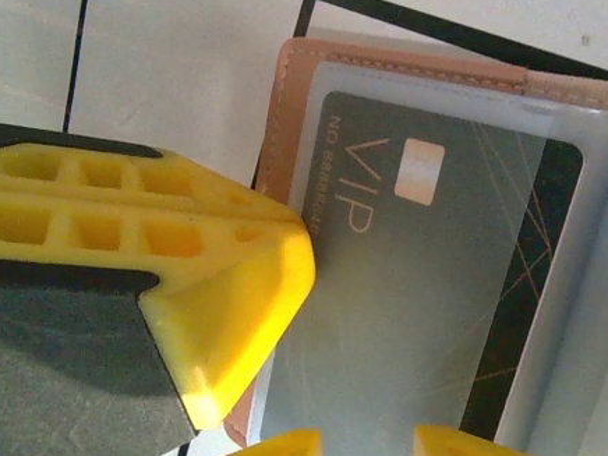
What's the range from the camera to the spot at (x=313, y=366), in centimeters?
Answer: 12.6 cm
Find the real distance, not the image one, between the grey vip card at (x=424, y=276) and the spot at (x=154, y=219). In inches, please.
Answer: 2.0 in
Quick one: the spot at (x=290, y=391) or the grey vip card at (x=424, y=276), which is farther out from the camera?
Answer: The spot at (x=290, y=391)
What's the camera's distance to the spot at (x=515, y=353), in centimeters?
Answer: 9.2 cm
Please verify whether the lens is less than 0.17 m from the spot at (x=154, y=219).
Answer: Yes
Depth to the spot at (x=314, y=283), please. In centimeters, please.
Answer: 12.4 cm
